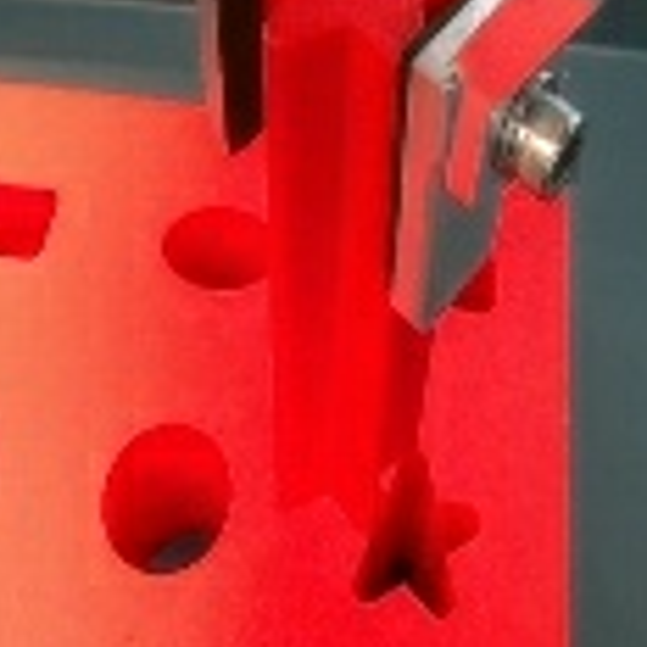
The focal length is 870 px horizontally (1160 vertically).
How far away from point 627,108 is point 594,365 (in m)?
0.106

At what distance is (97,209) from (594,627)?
0.187 metres

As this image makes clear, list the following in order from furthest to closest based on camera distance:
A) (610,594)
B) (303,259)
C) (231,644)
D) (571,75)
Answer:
(571,75), (610,594), (231,644), (303,259)

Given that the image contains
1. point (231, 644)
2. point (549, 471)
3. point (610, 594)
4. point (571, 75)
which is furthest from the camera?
point (571, 75)

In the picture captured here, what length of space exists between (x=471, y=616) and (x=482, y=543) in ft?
0.052

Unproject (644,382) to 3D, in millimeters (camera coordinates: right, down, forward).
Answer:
(114, 16, 313)

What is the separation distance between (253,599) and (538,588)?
0.073m

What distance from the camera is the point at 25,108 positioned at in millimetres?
307

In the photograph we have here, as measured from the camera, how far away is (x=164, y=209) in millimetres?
285

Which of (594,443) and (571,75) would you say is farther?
(571,75)

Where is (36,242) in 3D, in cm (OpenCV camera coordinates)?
(-9.9, -2.1, 29.7)

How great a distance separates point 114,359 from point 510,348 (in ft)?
0.385

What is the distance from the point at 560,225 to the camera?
28.1cm

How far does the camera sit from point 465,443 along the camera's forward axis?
24.4 centimetres

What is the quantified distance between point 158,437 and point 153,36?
0.672 feet

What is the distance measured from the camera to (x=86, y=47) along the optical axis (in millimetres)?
404

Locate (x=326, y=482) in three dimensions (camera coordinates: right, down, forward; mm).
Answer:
(0, 25, 185)

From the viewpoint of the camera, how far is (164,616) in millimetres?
220

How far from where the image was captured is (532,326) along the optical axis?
0.263m

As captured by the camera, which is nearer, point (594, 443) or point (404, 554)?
point (404, 554)

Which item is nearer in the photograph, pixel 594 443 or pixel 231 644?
pixel 231 644

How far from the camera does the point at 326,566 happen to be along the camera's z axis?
22.6cm

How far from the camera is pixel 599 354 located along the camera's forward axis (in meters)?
0.319
